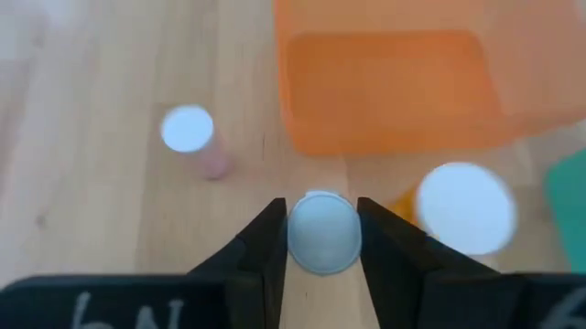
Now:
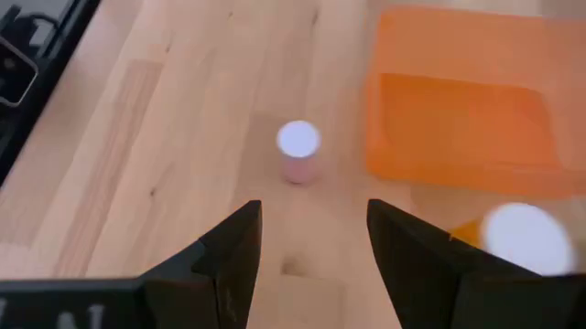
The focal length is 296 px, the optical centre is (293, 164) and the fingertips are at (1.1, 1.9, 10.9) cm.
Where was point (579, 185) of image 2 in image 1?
[522, 129]
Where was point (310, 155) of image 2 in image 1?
[208, 146]
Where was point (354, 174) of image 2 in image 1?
[281, 156]
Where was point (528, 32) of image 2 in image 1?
out of view
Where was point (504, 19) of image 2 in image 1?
out of view
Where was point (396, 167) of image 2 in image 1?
[320, 143]
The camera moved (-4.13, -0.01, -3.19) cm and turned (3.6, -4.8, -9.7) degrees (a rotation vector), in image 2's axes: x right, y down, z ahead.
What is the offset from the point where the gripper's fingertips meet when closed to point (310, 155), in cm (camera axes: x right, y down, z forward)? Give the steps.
In image 1: (208, 146)
Lens distortion: small
With the camera's turn undone = (208, 146) rotated by (-3.6, 4.8, 9.7) degrees = (237, 153)
Shift in x = 237 - 310 = -73 px
Pixels from centre = 237 - 293 = -56 px
Depth = (focal length × move right - pixels from centre × move ahead) / shift = (296 × (-4.13) - (-56) × (-3.19)) / (-73) = (-1222.48 - 178.64) / (-73) = -1401.12 / (-73) = 19.2 cm
Right of the camera = (x - centre x) × depth / focal length = (310 - 293) × 19.2 / 296 = 1.1 cm
Down from the camera = (y - centre y) × depth / focal length = (155 - 164) × 19.2 / 296 = -0.6 cm
From the fingertips = (right, down, depth) - fingertips = (1.1, -0.6, 19.2) - (1.1, 1.9, 10.9) = (0.0, -2.5, 8.3) cm
Would the fingertips close on that exact spot? no
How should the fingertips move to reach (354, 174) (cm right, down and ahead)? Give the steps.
In image 1: (281, 156)
Lens distortion: small
With the camera's turn undone = (281, 156) rotated by (-3.6, 4.8, 9.7) degrees = (306, 175)
Shift in x = 306 - 354 = -48 px
Pixels from centre = 306 - 293 = 13 px
Depth = (focal length × move right - pixels from centre × move ahead) / shift = (296 × (-4.13) - 13 × (-3.19)) / (-48) = (-1222.48 - (-41.47)) / (-48) = -1181.01 / (-48) = 24.6 cm
Right of the camera = (x - centre x) × depth / focal length = (354 - 293) × 24.6 / 296 = 5.1 cm
Down from the camera = (y - centre y) × depth / focal length = (174 - 164) × 24.6 / 296 = 0.8 cm
From the fingertips = (right, down, depth) - fingertips = (5.1, 0.8, 24.6) - (1.1, 1.9, 10.9) = (4.0, -1.1, 13.7) cm
Would the fingertips close on that exact spot? no
